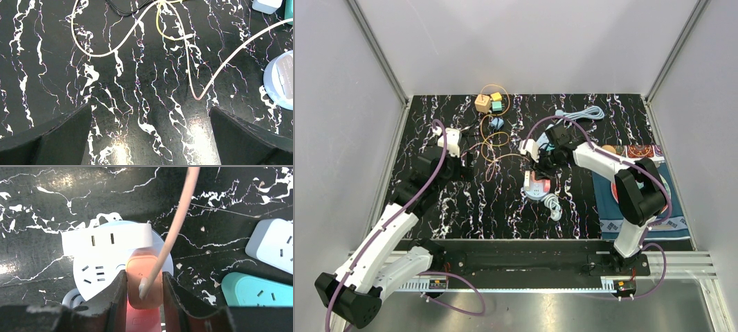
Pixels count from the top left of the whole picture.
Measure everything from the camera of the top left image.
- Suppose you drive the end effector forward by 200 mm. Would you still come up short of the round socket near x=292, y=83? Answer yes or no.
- No
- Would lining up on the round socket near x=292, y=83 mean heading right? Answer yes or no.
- Yes
